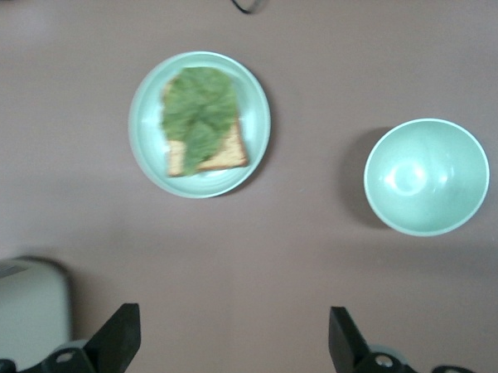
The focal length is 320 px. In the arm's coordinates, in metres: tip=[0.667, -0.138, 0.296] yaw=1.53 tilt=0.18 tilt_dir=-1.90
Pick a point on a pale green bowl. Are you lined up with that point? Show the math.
Pale green bowl: at (427, 175)
Where the gripper would land: (284, 237)
Offset right in the image ≈ 0.185 m
Offset up in the image ≈ 0.083 m
Image right, in the arm's axes = (cos(yaw), sin(yaw)) = (cos(1.53), sin(1.53)) = (0.041, 0.999)
Image up, in the arm's axes = (-sin(yaw), cos(yaw)) = (-0.999, 0.041)
Move = offset right × image right + offset up × image up = 0.185 × (0.041, 0.999) + 0.083 × (-0.999, 0.041) = (-0.075, 0.188) m
New position = tip + move = (0.667, -0.138) + (-0.075, 0.188) = (0.592, 0.050) m
Length of the move = √((-0.075)² + 0.188²) = 0.202 m
Lined up (within 0.02 m)? 0.202 ≥ 0.02, so no
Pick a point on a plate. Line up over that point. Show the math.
Plate: at (145, 125)
Where the gripper would land: (284, 237)
Offset right in the image ≈ -0.196 m
Offset up in the image ≈ 0.165 m
Image right, in the arm's axes = (cos(yaw), sin(yaw)) = (cos(1.53), sin(1.53)) = (0.041, 0.999)
Image up, in the arm's axes = (-sin(yaw), cos(yaw)) = (-0.999, 0.041)
Move = offset right × image right + offset up × image up = -0.196 × (0.041, 0.999) + 0.165 × (-0.999, 0.041) = (-0.173, -0.189) m
New position = tip + move = (0.667, -0.138) + (-0.173, -0.189) = (0.494, -0.327) m
Length of the move = √((-0.173)² + (-0.189)²) = 0.256 m
Lined up before the move (within 0.02 m)? 0.256 ≥ 0.02, so no
